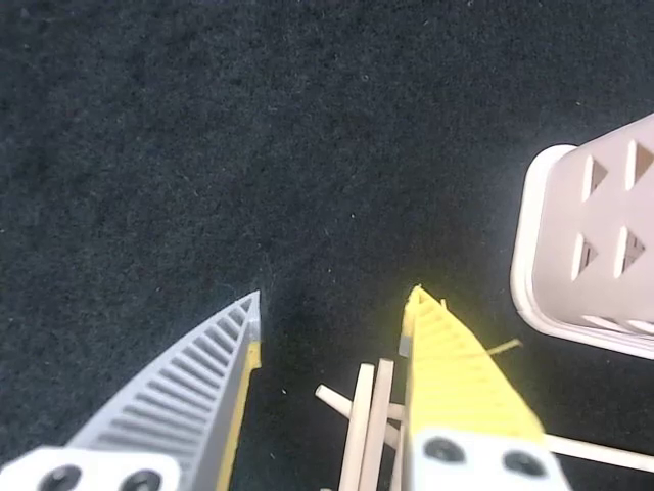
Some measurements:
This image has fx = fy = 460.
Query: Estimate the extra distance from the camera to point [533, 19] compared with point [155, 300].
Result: 4 centimetres.
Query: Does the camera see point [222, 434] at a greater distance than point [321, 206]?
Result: No.
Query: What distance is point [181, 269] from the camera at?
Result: It's roughly 14 centimetres from the lens.
